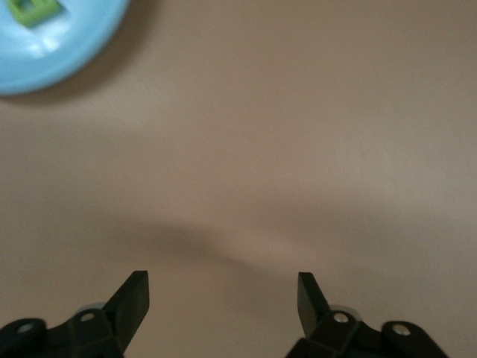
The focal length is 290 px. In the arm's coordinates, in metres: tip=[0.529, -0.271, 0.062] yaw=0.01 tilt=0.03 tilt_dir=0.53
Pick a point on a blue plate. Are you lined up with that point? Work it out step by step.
Blue plate: at (40, 55)
Spot straight below the gripper: (225, 253)
Error right in the image ≈ -0.129 m
Error up in the image ≈ 0.152 m
Image right, in the arm's axes = (cos(yaw), sin(yaw)) = (cos(0.01), sin(0.01)) = (1.000, 0.010)
Image up, in the arm's axes = (-sin(yaw), cos(yaw)) = (-0.010, 1.000)
Move = error right × image right + error up × image up = -0.129 × (1.000, 0.010) + 0.152 × (-0.010, 1.000) = (-0.131, 0.151) m
New position = tip + move = (0.529, -0.271) + (-0.131, 0.151) = (0.398, -0.120) m
Distance to move = √((-0.131)² + 0.151²) = 0.200 m
Lined up (within 0.02 m)? 0.200 ≥ 0.02, so no
